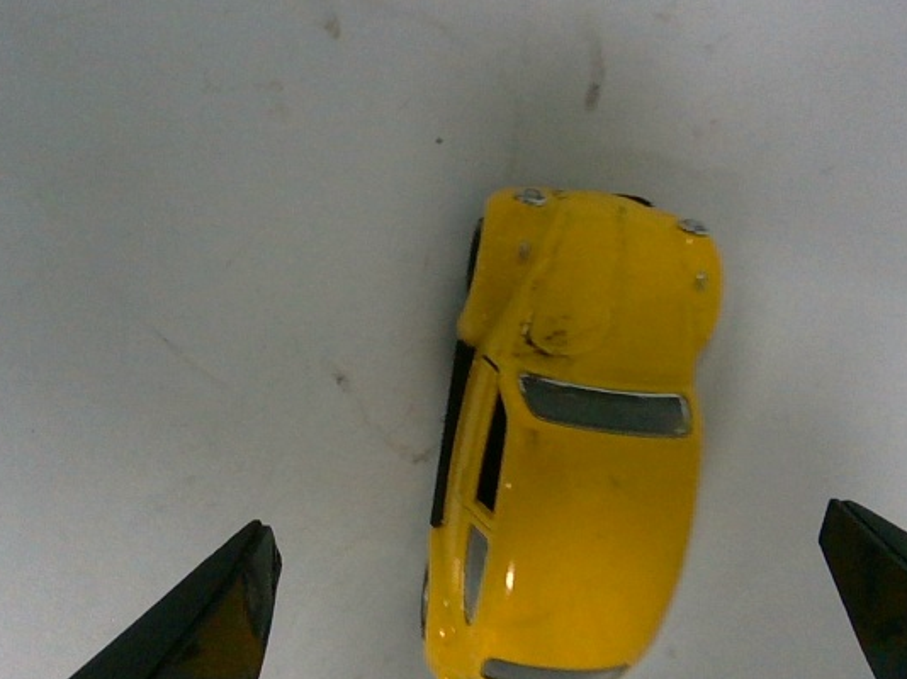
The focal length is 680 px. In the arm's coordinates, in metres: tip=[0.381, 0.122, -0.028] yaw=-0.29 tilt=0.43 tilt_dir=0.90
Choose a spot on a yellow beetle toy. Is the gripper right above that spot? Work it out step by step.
Yellow beetle toy: pixel (576, 452)
Going straight down, the gripper lands at: (517, 523)
Offset right in the image ~ 0.009 m
Offset up in the image ~ 0.011 m
Image right, in the arm's axes = (cos(yaw), sin(yaw)) = (cos(-0.29), sin(-0.29)) = (0.958, -0.286)
Image up, in the arm's axes = (-sin(yaw), cos(yaw)) = (0.286, 0.958)
Move = offset right * image right + offset up * image up = 0.009 * (0.958, -0.286) + 0.011 * (0.286, 0.958) = (0.012, 0.008) m
New position = tip + move = (0.381, 0.122) + (0.012, 0.008) = (0.393, 0.130) m
Distance to move = sqrt(0.012**2 + 0.008**2) = 0.014 m
Lined up (within 0.02 m)? 0.014 < 0.02, so yes
